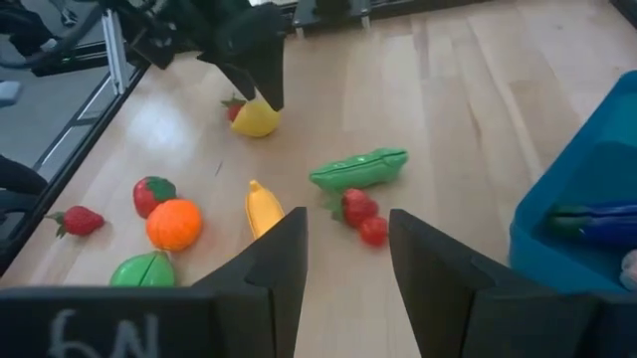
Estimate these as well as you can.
Q1. If a plate must go to the left of both the banana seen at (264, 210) and the green pea pod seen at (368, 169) in the image, which one must it go beside, the banana or the green pea pod?
A1. the banana

Q2. If this image were projected onto a thin screen and watched from in front of the screen, would the banana appear to the left or right of the green pea pod?
A2. left

